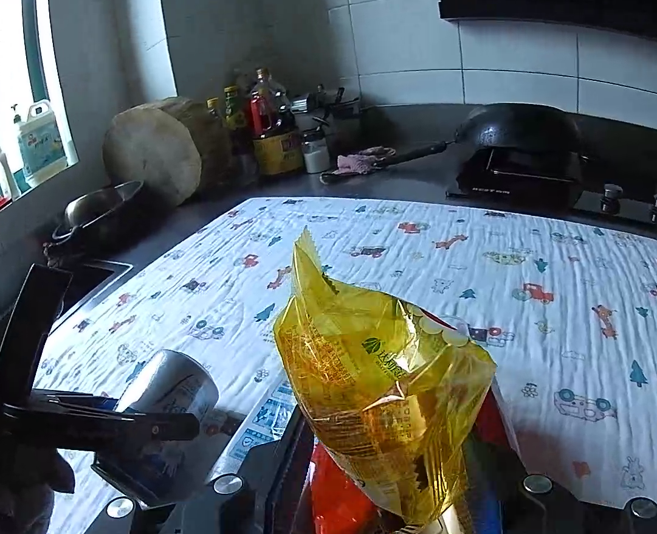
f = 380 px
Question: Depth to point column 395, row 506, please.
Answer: 9.1 centimeters

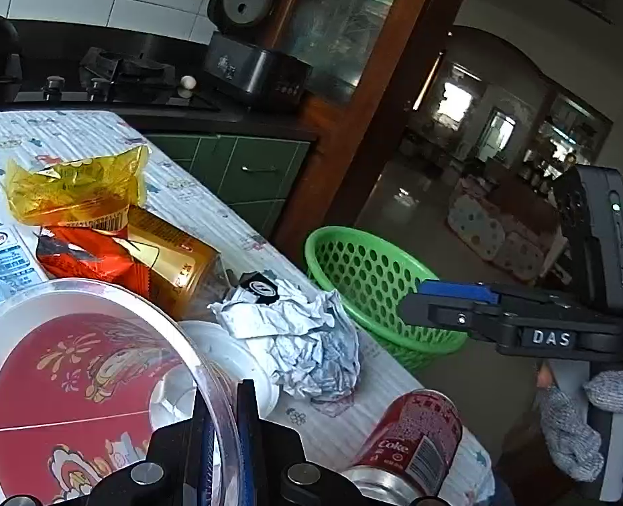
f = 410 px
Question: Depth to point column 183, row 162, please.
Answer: 93.3 centimeters

